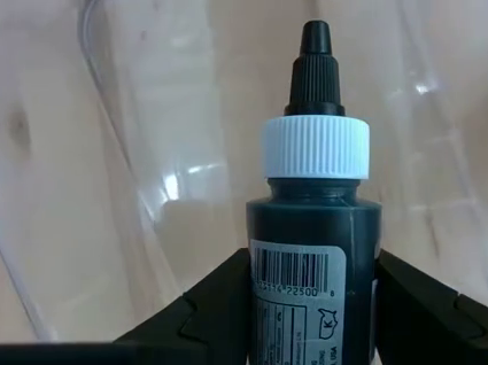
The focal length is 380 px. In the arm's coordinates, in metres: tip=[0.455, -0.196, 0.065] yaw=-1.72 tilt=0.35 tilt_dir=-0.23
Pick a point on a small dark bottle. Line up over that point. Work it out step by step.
Small dark bottle: pixel (311, 224)
Spot straight below the gripper: (316, 270)
Error right in the picture ≈ -0.002 m
Error up in the picture ≈ 0.014 m
Picture right, in the arm's axes = (cos(yaw), sin(yaw)) = (cos(-1.72), sin(-1.72)) = (-0.149, -0.989)
Picture up, in the arm's axes = (-sin(yaw), cos(yaw)) = (0.989, -0.149)
Move = error right * picture right + error up * picture up = -0.002 * (-0.149, -0.989) + 0.014 * (0.989, -0.149) = (0.014, 0.000) m
New position = tip + move = (0.455, -0.196) + (0.014, 0.000) = (0.469, -0.196) m
Length of the move = sqrt(0.014^2 + 0.000^2) = 0.014 m
Lined up before the move (within 0.02 m)? 0.014 < 0.02, so yes
